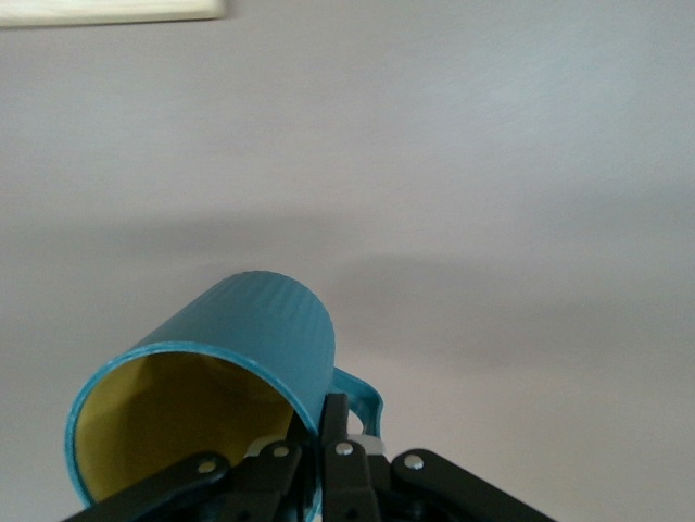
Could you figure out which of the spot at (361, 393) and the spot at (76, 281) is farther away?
spot at (76, 281)

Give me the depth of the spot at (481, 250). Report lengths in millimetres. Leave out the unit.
302

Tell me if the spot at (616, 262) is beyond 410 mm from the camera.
no

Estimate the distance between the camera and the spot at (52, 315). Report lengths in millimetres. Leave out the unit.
320

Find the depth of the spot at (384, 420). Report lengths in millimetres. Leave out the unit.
335

